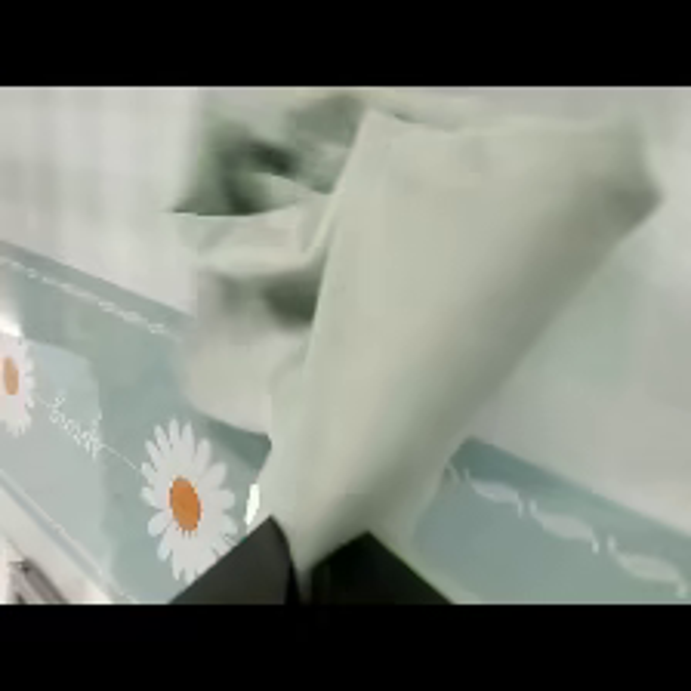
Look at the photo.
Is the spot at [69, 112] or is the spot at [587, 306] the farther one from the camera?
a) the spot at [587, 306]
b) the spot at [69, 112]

b) the spot at [69, 112]

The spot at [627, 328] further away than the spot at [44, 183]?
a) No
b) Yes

a) No

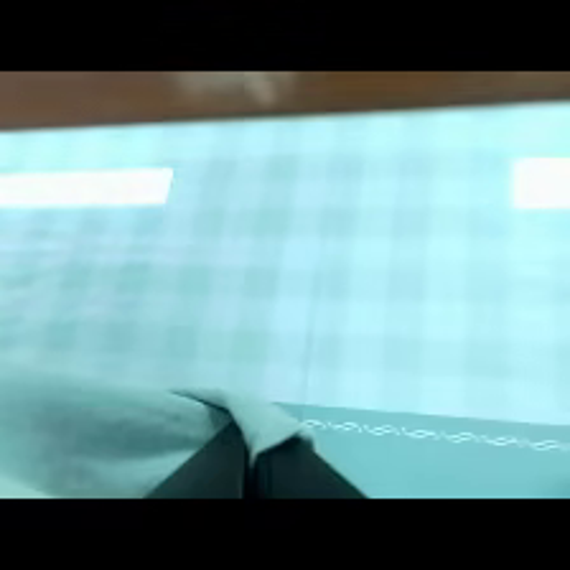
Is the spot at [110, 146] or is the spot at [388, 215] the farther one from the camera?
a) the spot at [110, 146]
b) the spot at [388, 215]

a) the spot at [110, 146]

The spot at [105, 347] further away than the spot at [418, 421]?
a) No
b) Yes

b) Yes

